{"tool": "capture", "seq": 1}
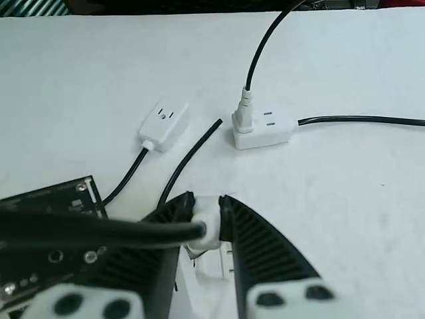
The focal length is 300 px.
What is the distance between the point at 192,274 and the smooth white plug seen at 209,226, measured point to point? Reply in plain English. The smooth white plug seen at 209,226 lies at a distance from the point at 192,274 of about 0.106 m.
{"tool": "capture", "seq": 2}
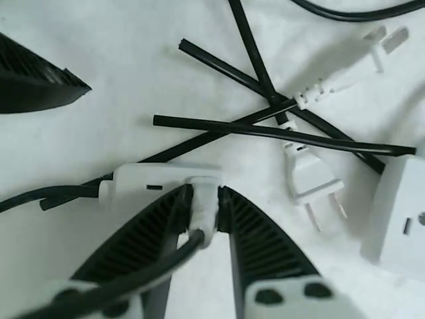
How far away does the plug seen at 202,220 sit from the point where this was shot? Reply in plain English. The range from the camera to the plug seen at 202,220 is 0.119 m.
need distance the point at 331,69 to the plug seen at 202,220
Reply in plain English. As the crow flies, the point at 331,69 to the plug seen at 202,220 is 0.095 m.
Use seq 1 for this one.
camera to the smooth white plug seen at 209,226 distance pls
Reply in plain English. The range from the camera to the smooth white plug seen at 209,226 is 0.122 m.
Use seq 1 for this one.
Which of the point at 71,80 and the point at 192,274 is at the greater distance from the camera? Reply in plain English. In terms of distance to the camera, between the point at 71,80 and the point at 192,274 the larger belongs to the point at 71,80.
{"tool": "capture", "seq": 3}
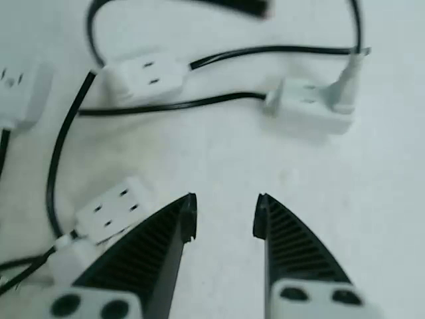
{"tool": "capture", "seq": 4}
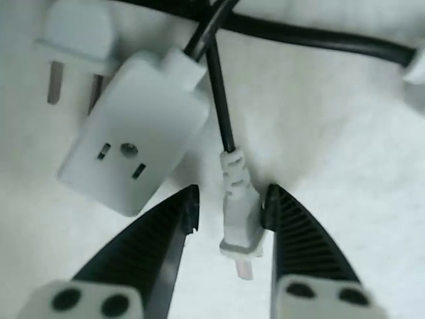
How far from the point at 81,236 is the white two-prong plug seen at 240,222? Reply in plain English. The white two-prong plug seen at 240,222 and the point at 81,236 are 0.070 m apart.
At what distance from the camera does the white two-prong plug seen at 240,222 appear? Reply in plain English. The distance from the camera to the white two-prong plug seen at 240,222 is 0.114 m.
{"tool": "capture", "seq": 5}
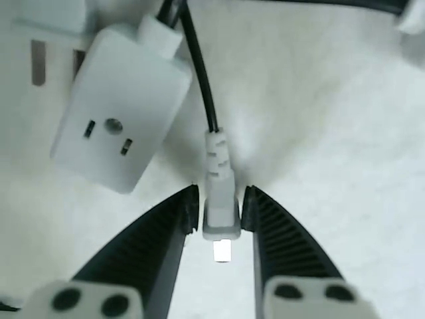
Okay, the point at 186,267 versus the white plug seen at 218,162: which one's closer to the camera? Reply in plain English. Comparing how far the point at 186,267 and the white plug seen at 218,162 are from the camera, the nearer is the white plug seen at 218,162.
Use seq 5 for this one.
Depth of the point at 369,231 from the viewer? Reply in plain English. The depth of the point at 369,231 is 0.129 m.
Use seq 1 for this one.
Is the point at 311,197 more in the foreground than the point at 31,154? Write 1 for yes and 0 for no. 1
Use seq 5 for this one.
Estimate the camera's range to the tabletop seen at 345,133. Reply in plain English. The tabletop seen at 345,133 sits 0.108 m from the camera.
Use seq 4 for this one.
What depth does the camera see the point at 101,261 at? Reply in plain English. Seen from the camera, the point at 101,261 lies at a depth of 0.088 m.
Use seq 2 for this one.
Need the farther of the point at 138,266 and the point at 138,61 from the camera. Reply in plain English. Comparing the point at 138,61 and the point at 138,266, the more distant object is the point at 138,61.
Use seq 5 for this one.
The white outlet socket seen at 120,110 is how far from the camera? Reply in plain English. The white outlet socket seen at 120,110 sits 0.094 m from the camera.
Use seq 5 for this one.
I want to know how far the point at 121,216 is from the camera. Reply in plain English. The distance from the camera to the point at 121,216 is 0.133 m.
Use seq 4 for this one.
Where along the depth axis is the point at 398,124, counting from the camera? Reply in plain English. The point at 398,124 appears at a camera distance of 0.106 m.
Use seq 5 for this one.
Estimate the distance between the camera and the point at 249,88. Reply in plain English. The depth at the point at 249,88 is 0.103 m.
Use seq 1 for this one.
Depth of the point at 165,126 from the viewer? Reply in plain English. Along the camera's viewing axis, the point at 165,126 is 0.267 m out.
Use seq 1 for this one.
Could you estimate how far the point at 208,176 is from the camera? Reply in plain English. From where the picture was taken, the point at 208,176 is about 0.255 m away.
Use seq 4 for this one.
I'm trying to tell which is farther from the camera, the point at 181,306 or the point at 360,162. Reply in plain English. Between the point at 360,162 and the point at 181,306, the one that lies farther from the camera is the point at 181,306.
